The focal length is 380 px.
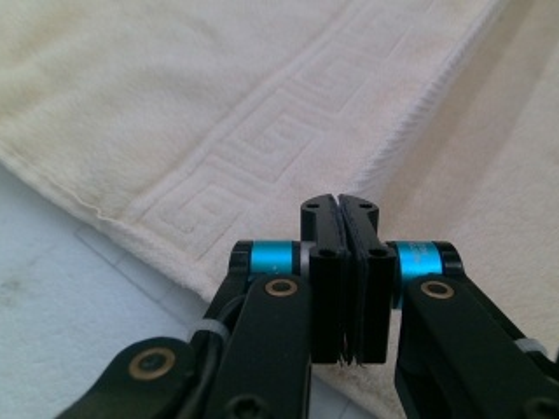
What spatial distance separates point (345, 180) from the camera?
0.522 ft

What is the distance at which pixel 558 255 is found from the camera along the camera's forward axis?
136 millimetres

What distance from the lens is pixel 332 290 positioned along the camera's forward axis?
0.08 meters

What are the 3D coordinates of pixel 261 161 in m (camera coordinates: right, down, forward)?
(-0.008, -0.021, 0.168)

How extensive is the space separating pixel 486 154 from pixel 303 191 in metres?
0.08

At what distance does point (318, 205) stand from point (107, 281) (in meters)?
0.09

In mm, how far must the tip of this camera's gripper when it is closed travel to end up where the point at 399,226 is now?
45

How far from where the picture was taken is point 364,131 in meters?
0.17

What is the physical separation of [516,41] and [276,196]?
168 mm

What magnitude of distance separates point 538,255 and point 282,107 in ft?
0.41

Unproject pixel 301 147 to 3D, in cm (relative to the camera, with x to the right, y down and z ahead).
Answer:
(1.0, -2.8, 17.1)

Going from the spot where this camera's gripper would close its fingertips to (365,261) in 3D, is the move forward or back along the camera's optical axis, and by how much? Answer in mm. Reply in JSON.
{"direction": "back", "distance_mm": 36}

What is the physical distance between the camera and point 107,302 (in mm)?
137

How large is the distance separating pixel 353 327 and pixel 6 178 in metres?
0.17

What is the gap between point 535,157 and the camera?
0.16 metres

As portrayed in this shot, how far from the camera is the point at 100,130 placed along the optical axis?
17.8cm

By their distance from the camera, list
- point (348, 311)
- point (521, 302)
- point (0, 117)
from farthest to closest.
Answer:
point (0, 117) → point (521, 302) → point (348, 311)

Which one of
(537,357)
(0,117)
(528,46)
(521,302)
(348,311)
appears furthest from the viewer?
(528,46)

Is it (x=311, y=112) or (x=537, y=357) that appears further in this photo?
(x=311, y=112)

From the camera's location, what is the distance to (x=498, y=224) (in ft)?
0.47

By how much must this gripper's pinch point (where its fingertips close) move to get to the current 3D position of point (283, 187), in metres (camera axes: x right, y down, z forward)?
(-0.013, -0.017, 0.047)

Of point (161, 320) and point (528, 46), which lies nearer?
point (161, 320)

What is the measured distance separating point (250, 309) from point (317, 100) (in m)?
0.14

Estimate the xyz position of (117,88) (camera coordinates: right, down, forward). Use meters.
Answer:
(-0.079, -0.060, 0.190)

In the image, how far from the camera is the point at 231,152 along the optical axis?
6.72 inches

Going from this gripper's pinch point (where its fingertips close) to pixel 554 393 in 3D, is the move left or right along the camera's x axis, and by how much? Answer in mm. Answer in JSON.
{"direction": "right", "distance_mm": 21}

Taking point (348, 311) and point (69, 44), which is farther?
point (69, 44)
